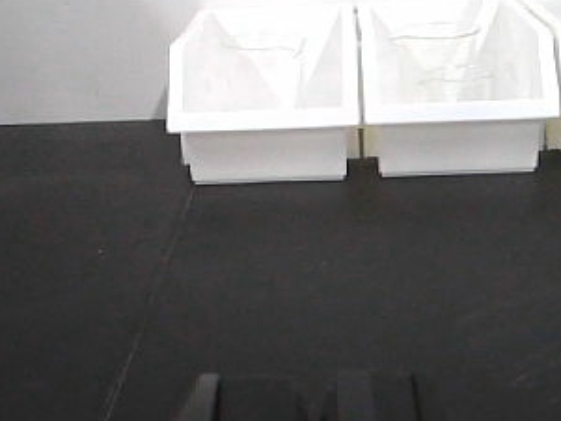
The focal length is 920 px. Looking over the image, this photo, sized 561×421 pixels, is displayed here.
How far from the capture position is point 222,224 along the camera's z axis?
67.3 centimetres

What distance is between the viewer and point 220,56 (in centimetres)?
83.8

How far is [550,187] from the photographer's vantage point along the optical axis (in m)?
0.70

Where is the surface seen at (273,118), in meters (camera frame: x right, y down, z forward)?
(-0.005, -0.072, 0.719)

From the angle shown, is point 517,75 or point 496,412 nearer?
point 496,412

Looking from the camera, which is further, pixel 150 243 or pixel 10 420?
pixel 150 243

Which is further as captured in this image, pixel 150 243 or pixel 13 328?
pixel 150 243

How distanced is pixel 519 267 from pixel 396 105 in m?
0.23

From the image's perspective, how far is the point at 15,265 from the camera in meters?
0.63

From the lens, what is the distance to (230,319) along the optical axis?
53.9cm

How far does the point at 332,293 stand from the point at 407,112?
209mm

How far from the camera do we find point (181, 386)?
1.555 ft

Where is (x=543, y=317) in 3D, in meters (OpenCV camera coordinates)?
(0.148, 0.061, 0.516)

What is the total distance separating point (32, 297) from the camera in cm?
58.3

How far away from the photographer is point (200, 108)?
759 mm

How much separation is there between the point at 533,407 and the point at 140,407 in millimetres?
191

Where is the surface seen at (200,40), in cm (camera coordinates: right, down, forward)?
(-6.9, -14.8, 80.1)

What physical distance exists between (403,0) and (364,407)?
836 millimetres

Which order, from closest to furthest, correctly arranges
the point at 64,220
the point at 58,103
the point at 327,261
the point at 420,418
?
the point at 420,418 < the point at 327,261 < the point at 64,220 < the point at 58,103

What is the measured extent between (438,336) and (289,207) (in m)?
0.22

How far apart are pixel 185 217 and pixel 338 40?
0.22 m

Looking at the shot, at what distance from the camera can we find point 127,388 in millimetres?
476

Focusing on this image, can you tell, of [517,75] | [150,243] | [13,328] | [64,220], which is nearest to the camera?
[13,328]
